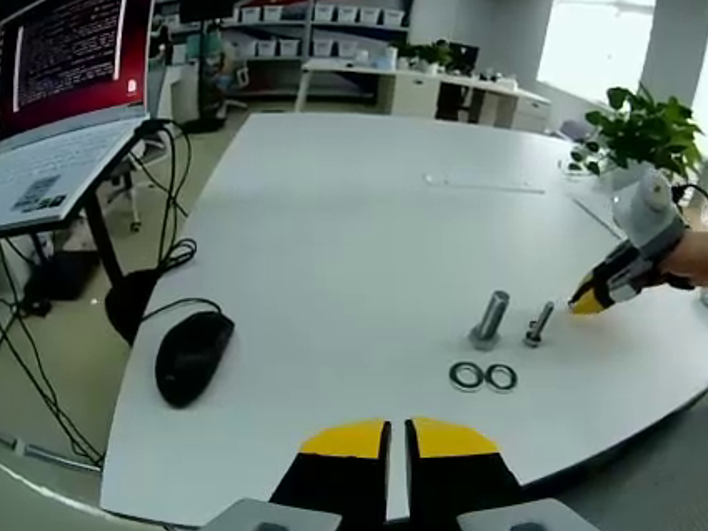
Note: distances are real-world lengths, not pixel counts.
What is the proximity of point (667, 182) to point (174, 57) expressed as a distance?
498.1 centimetres

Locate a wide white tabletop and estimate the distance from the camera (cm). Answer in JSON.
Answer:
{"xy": [337, 242], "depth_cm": 50.6}

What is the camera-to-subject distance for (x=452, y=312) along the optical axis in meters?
0.402

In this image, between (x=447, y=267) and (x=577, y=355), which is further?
(x=447, y=267)

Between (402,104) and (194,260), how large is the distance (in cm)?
282.7

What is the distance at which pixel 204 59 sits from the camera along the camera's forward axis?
3.167 m

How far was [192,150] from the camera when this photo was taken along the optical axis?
3181 millimetres

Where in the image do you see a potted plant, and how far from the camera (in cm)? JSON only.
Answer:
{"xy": [645, 133], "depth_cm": 69.9}

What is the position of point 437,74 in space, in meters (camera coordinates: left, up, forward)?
(-0.758, 1.843, 2.963)

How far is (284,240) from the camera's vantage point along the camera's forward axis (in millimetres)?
504

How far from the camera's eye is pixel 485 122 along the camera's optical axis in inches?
135.72

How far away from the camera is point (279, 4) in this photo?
4.246 metres

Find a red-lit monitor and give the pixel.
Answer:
(79,42)

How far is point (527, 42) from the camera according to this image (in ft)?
11.553

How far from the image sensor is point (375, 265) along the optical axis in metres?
0.468

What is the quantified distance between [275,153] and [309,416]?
25.67 inches

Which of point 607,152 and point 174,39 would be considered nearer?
point 607,152

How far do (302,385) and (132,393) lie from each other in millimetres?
177

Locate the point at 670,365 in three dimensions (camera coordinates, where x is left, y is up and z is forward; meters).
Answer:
(-0.421, -0.139, 0.318)

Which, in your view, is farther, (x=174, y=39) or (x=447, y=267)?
(x=174, y=39)
